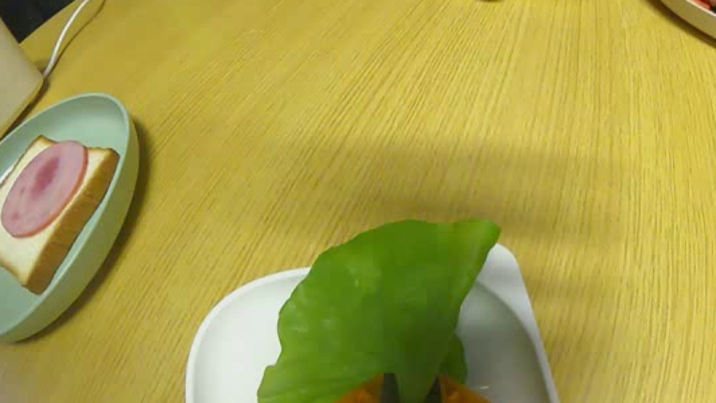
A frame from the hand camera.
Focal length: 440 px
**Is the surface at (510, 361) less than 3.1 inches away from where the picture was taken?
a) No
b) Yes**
a)

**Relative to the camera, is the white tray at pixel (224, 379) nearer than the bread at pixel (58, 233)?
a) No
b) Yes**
b)

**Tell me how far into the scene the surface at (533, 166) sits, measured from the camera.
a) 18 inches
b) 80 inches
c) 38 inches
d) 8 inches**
d)

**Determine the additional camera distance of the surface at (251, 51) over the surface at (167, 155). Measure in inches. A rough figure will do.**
3 inches

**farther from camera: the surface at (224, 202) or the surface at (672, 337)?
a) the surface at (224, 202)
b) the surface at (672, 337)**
a)

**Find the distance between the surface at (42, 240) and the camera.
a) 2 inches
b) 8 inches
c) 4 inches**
b)

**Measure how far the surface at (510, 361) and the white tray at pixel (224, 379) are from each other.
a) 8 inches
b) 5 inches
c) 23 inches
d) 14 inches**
b)

